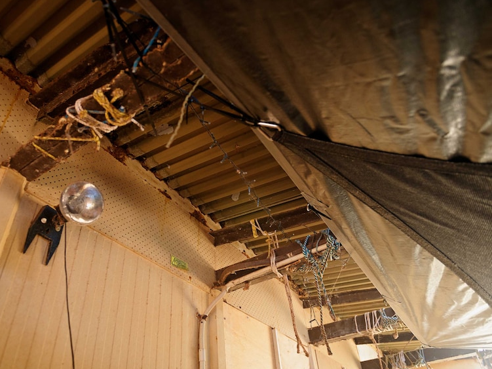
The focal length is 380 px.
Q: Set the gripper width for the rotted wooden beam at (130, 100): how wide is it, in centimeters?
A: 10.3 centimeters
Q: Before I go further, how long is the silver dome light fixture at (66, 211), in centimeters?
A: 28.6 centimeters
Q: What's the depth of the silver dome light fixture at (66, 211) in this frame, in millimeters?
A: 1132 millimeters
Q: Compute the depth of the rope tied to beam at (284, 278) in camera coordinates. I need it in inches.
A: 72.9 inches
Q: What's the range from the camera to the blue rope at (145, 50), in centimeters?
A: 88.3 centimeters
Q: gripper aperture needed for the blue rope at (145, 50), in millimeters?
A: 11 millimeters
